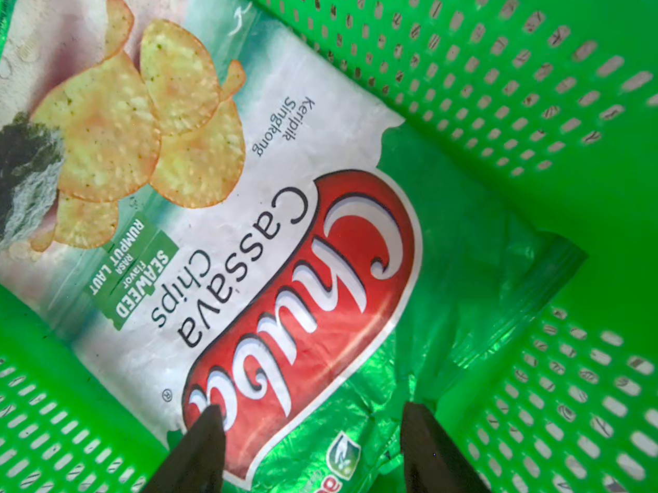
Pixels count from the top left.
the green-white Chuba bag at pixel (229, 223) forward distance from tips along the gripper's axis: 79 millimeters
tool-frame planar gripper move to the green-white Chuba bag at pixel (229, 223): 40 millimeters left; 19 millimeters up
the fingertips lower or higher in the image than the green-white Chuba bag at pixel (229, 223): lower
